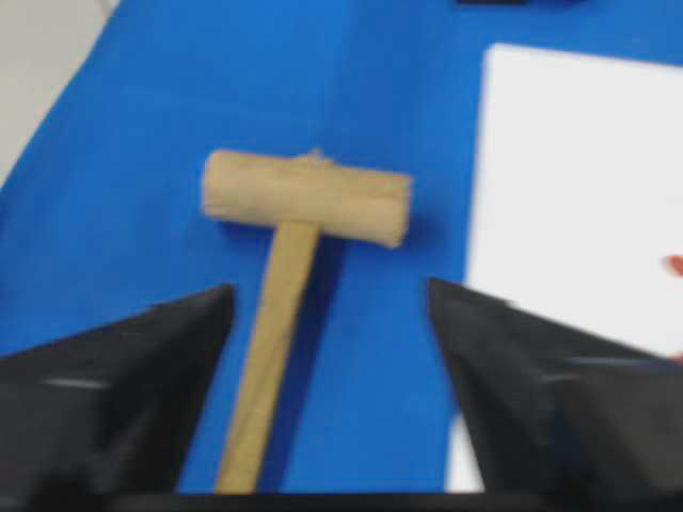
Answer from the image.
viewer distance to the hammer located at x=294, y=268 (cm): 36.9
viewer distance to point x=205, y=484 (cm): 32.8
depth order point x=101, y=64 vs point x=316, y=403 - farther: point x=101, y=64
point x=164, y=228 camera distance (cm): 42.2
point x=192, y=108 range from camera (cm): 48.6
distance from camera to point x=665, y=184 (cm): 42.3
